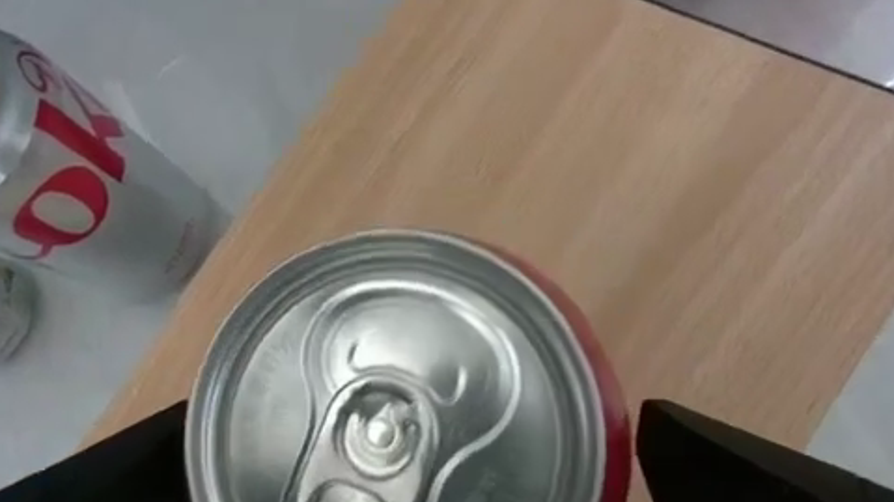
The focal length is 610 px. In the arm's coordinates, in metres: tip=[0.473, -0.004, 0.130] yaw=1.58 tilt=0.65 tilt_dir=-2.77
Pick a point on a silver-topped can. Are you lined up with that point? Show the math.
Silver-topped can: at (407, 432)
Where the gripper would land, going straight down: (417, 425)
Gap right in the picture ≈ 0.004 m
Gap up in the picture ≈ -0.003 m
Picture right, in the arm's axes = (cos(yaw), sin(yaw)) = (cos(1.58), sin(1.58)) = (-0.009, 1.000)
Picture up, in the arm's axes = (-sin(yaw), cos(yaw)) = (-1.000, -0.009)
Move = gap right × picture right + gap up × picture up = 0.004 × (-0.009, 1.000) + (-0.003) × (-1.000, -0.009) = (0.003, 0.004) m
Goal = tip + move = (0.473, -0.004) + (0.003, 0.004) = (0.476, 0.000) m
Length of the move = √(0.003² + 0.004²) = 0.005 m
Lined up (within 0.02 m)? 0.005 < 0.02, so yes
